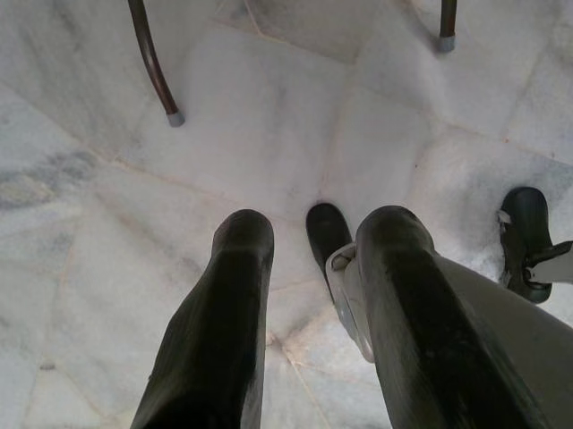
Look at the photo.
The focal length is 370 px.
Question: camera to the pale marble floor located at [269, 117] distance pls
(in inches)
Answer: 23.9 in

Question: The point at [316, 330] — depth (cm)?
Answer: 63.3 cm

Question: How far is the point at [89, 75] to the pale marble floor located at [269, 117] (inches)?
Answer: 12.6 in

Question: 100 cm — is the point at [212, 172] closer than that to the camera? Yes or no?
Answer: Yes

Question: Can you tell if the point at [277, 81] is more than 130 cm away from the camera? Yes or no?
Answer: No

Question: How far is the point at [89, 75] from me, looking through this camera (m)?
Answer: 0.619 m

